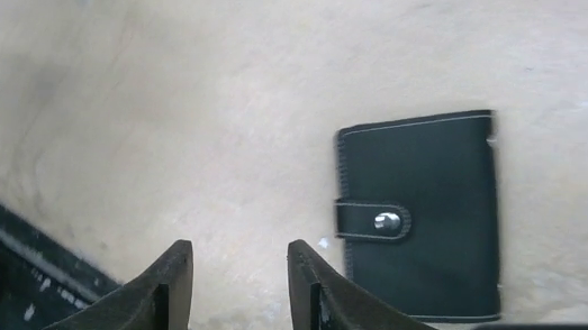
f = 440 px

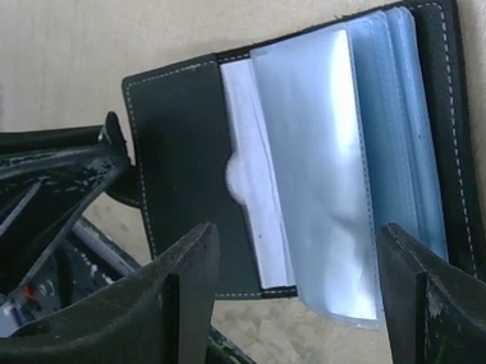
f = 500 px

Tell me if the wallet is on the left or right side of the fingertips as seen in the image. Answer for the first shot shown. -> right
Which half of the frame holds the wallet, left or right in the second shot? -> right
